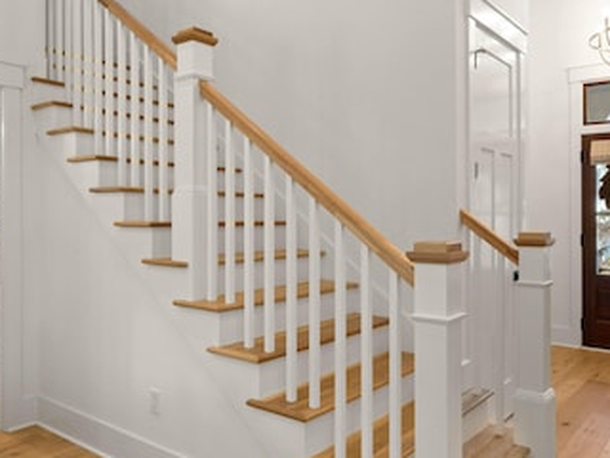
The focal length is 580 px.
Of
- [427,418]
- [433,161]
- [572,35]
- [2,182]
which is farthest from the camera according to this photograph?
[572,35]

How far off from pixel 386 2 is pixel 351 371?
1982 mm

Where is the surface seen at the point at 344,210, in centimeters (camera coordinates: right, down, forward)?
(15, -7, 222)

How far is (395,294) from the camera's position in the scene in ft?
6.80

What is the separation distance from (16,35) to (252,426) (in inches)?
110

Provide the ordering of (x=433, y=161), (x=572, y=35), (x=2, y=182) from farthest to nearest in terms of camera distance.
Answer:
(x=572, y=35) > (x=2, y=182) > (x=433, y=161)

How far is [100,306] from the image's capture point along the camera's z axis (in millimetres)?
3263

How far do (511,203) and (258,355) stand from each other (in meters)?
2.18

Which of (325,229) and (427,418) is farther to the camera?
(325,229)

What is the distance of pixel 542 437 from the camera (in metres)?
2.84

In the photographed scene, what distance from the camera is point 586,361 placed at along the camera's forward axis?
17.0 ft

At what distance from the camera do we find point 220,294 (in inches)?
115

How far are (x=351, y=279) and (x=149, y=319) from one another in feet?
3.85

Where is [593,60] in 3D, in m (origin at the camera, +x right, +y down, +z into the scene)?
(2.76, -1.61, 5.42)

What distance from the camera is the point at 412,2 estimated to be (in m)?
3.08

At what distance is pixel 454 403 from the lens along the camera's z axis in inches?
77.7

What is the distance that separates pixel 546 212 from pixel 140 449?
14.7 feet

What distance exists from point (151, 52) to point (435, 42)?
1.49 metres

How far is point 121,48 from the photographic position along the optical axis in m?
3.19

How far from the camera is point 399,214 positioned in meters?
3.21

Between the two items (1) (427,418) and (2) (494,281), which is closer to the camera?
(1) (427,418)

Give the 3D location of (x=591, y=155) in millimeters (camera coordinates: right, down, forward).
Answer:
(2768, -711, 5512)

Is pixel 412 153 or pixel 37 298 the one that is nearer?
pixel 412 153
